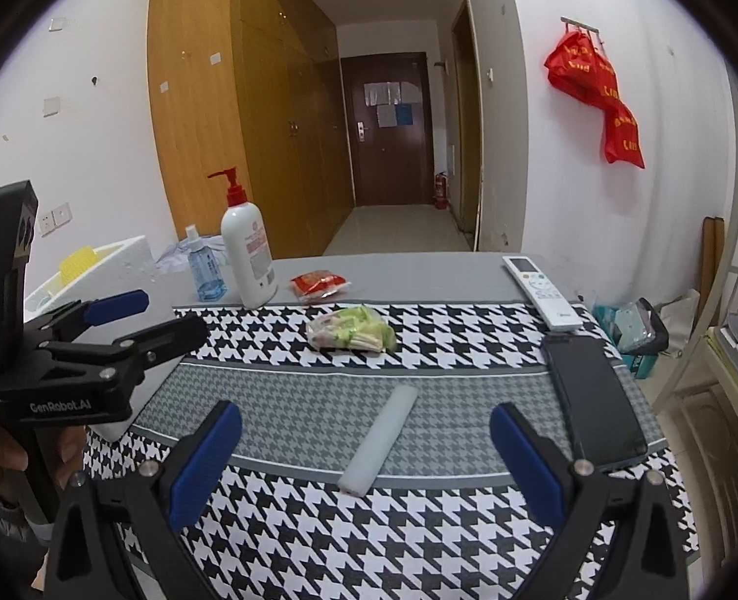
### Please tell me the depth of point column 483, row 139 as seen from the camera. Give it in m. Just the number.
1.7

### Depth reading at point column 324, row 61? Give it in m. Just the number.
2.3

### Can you tell how much farther the camera is from point column 274, row 132 than from point column 400, row 337? Give it in m. Just the number.
1.2

### depth from camera for point column 375, row 211
Give it in m. Just the number.
3.6

### Point column 180, row 468 and point column 275, row 202: which one is nearer to the camera?
point column 180, row 468

### Q: distance between point column 324, row 61 and point column 180, row 468? Give it in m. Just the number.
3.4

